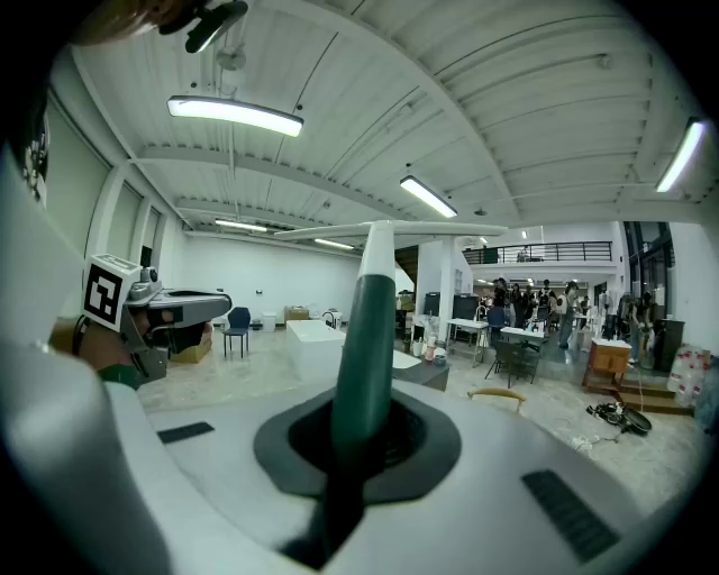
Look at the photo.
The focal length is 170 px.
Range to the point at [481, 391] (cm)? around 89.0 cm
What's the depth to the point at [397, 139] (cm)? around 146.6 cm
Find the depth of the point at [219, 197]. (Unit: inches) around 97.8 in
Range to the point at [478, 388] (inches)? around 78.6 in
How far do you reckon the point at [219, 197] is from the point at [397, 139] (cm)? around 333.3 cm
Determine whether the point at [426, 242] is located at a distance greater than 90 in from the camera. yes
